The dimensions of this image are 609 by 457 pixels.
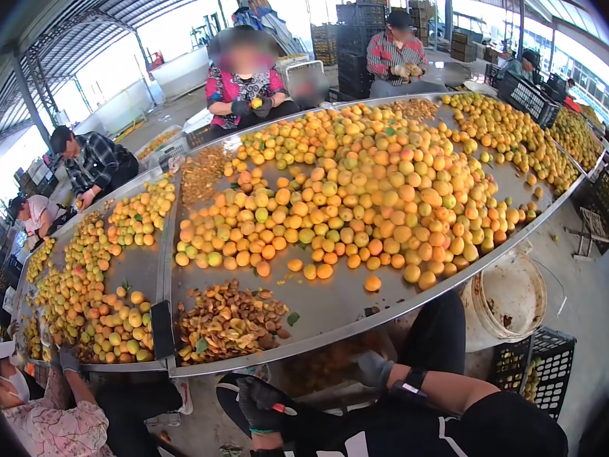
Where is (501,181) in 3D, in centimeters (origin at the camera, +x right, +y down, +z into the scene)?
(95.4, -23.1, 82.2)

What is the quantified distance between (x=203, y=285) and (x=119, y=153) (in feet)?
4.222

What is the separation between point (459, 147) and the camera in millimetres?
866

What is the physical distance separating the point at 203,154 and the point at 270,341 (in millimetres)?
880

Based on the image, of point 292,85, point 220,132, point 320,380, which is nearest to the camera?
point 320,380

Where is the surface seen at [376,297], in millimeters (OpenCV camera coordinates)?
(181, 172, 550)

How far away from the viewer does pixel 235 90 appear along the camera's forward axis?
107.3 centimetres

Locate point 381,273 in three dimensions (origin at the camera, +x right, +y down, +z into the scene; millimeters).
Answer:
(205, 122, 597)

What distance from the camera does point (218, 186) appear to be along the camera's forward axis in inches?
35.83

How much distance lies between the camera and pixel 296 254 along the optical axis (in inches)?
26.46

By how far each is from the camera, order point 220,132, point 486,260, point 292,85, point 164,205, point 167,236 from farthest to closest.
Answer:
point 292,85, point 220,132, point 164,205, point 167,236, point 486,260

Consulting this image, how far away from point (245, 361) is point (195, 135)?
1.722 m

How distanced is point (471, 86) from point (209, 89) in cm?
263.4

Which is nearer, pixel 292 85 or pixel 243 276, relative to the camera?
pixel 243 276

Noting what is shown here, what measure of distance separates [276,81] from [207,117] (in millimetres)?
685

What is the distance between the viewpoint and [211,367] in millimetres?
448

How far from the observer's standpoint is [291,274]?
0.622m

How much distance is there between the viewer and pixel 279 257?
68.4 centimetres

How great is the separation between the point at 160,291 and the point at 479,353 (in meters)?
1.238

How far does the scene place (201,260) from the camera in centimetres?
65.4

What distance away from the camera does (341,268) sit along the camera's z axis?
0.618 m

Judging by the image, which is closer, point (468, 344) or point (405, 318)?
point (468, 344)

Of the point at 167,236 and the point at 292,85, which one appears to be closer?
the point at 167,236
